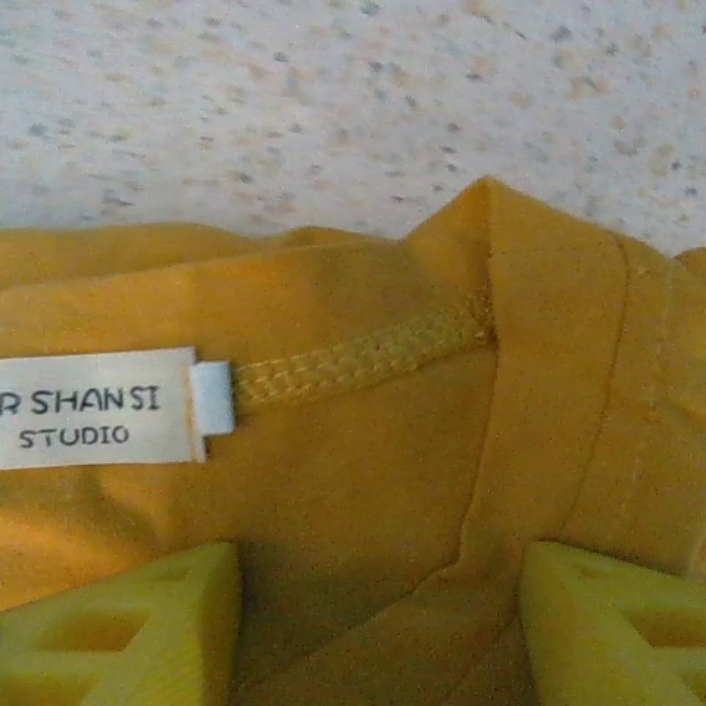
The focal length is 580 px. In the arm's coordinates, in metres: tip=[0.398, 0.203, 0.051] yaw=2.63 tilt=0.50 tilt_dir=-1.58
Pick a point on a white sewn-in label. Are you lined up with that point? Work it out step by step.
White sewn-in label: at (100, 408)
Spot straight below the gripper: (381, 572)
Error right in the image ≈ -0.041 m
Error up in the image ≈ 0.028 m
Image right, in the arm's axes = (cos(yaw), sin(yaw)) = (cos(2.63), sin(2.63)) = (-0.872, 0.490)
Image up, in the arm's axes = (-sin(yaw), cos(yaw)) = (-0.490, -0.872)
Move = error right × image right + error up × image up = -0.041 × (-0.872, 0.490) + 0.028 × (-0.490, -0.872) = (0.022, -0.045) m
Goal = tip + move = (0.398, 0.203) + (0.022, -0.045) = (0.420, 0.158) m
Distance to move = √(0.022² + (-0.045)²) = 0.050 m
Lined up (within 0.02 m)? 0.050 ≥ 0.02, so no
